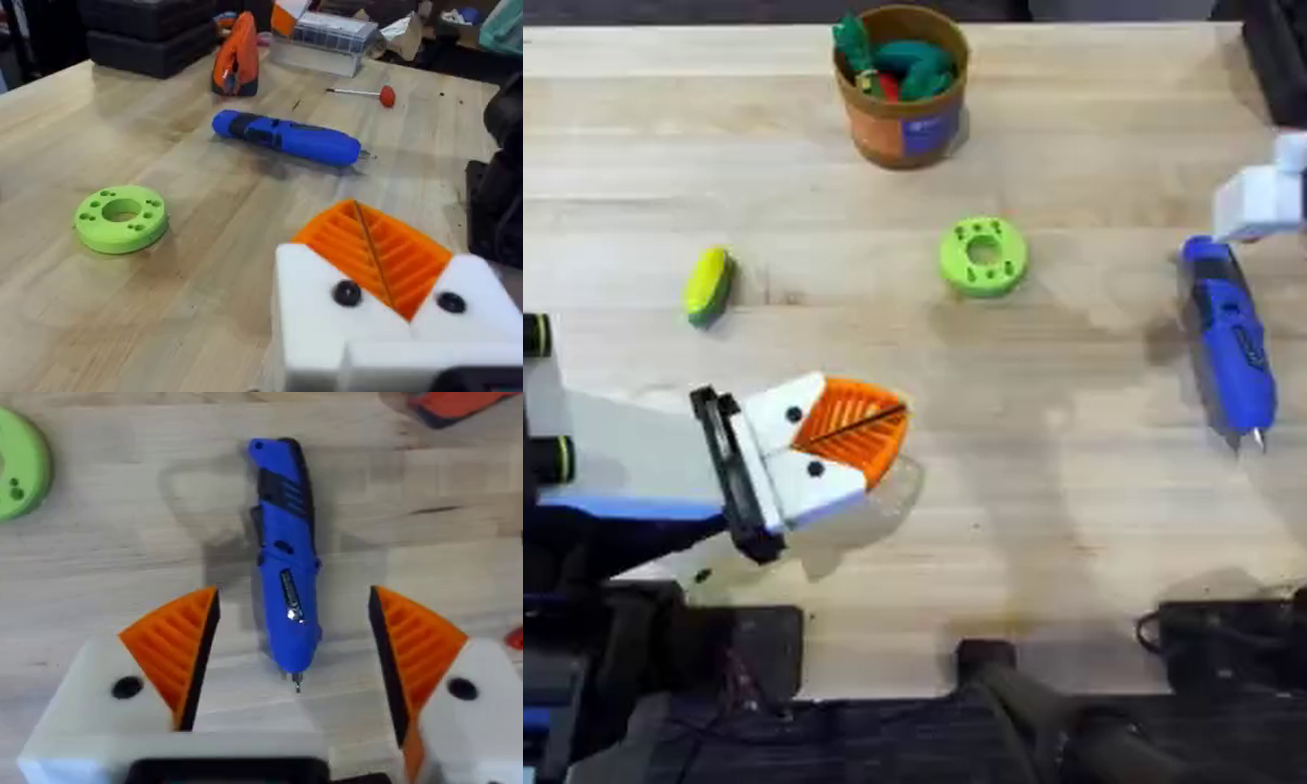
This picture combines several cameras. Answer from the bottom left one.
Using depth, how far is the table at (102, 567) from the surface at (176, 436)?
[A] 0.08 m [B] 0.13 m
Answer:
[B]
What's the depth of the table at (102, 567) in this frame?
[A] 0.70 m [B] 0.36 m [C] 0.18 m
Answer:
[B]
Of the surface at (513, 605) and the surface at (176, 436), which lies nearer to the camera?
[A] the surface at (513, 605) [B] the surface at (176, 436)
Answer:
[B]
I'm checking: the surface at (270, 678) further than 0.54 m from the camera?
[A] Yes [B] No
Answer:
[B]
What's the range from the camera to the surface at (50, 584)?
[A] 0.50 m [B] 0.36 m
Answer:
[B]
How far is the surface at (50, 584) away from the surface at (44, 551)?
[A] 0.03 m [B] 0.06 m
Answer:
[A]
